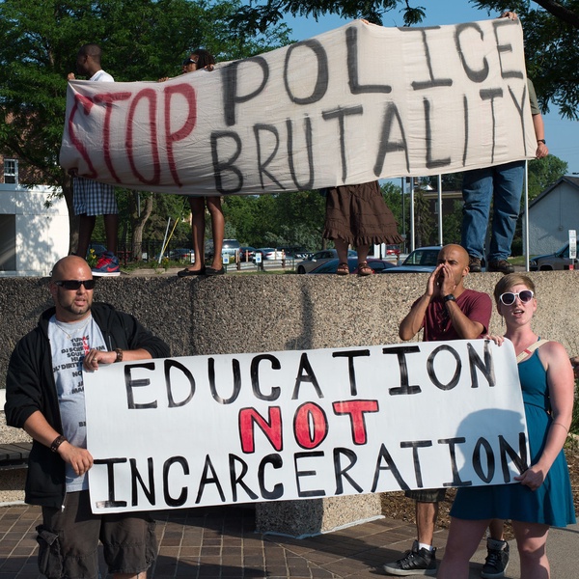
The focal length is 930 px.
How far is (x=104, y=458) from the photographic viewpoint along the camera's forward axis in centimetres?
393

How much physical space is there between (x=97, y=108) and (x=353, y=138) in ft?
6.02

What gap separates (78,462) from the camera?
12.3 feet

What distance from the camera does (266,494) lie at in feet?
13.7

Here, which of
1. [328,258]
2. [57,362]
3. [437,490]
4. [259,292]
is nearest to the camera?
[57,362]

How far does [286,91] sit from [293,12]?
260 inches

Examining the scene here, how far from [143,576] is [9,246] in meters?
42.4

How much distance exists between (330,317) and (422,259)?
14160 millimetres

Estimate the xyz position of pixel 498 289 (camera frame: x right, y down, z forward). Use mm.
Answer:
(895, 2, 4004)

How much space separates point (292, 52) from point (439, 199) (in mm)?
26843

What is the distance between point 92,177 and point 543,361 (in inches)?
152

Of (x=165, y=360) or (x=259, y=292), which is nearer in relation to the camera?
(x=165, y=360)

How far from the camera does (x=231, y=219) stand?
226ft

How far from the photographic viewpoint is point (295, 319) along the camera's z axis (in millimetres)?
5812

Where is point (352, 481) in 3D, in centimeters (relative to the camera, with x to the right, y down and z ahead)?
(29, 87, 423)

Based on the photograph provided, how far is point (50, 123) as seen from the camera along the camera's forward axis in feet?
93.1

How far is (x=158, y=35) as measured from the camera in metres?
27.8

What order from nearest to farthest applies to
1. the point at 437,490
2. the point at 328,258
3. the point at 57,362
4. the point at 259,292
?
the point at 57,362 → the point at 437,490 → the point at 259,292 → the point at 328,258

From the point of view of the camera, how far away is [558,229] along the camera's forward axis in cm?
7338

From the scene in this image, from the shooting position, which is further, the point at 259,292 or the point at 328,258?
the point at 328,258

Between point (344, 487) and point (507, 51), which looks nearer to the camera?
point (344, 487)

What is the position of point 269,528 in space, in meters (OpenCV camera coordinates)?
(-0.12, 1.46, 5.72)

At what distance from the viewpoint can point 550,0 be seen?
10859mm
